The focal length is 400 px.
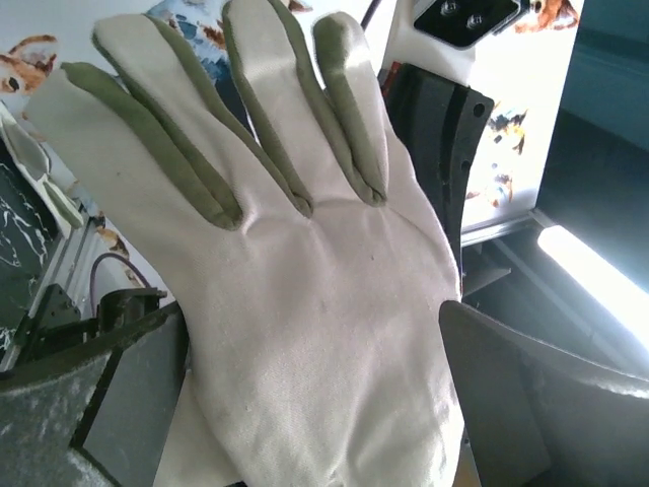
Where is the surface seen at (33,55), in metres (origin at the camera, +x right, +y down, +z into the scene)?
(-0.398, -0.270, 0.553)

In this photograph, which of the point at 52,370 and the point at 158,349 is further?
the point at 158,349

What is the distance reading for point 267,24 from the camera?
139 millimetres

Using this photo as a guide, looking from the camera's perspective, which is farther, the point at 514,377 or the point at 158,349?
the point at 158,349

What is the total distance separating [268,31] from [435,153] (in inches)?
4.50

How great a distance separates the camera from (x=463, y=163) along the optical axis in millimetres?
225

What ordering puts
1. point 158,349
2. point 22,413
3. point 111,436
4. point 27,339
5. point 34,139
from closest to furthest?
point 22,413, point 111,436, point 158,349, point 27,339, point 34,139

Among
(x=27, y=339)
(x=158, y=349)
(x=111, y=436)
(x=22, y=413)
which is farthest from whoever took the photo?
(x=27, y=339)

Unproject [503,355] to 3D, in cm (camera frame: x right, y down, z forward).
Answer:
(4.5, 2.6, 9.6)

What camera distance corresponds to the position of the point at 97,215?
0.74 metres

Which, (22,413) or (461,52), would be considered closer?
(22,413)

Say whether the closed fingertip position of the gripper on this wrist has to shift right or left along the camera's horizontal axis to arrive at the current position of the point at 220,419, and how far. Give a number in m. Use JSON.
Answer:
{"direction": "left", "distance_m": 0.028}

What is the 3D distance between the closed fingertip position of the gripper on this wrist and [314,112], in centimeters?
7.2

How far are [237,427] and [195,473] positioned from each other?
2.3 cm

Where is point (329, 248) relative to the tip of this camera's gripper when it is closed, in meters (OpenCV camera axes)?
(0.006, -0.018, 0.005)

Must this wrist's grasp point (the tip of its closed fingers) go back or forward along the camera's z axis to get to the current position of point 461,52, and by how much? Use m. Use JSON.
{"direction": "forward", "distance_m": 0.071}

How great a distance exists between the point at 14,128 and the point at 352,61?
1.881 ft

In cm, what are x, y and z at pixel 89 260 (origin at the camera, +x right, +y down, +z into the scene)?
(-38.4, 2.2, 66.7)

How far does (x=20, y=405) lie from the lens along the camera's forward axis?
0.06 m

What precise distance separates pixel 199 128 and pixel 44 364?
8.1cm

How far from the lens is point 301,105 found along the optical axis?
15.4cm

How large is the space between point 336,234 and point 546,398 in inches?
3.80

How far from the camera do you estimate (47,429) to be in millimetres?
69

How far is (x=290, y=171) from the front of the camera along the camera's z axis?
15.2cm

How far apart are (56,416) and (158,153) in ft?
0.25

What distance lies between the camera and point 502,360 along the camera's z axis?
3.79 inches

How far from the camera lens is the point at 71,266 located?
60.3cm
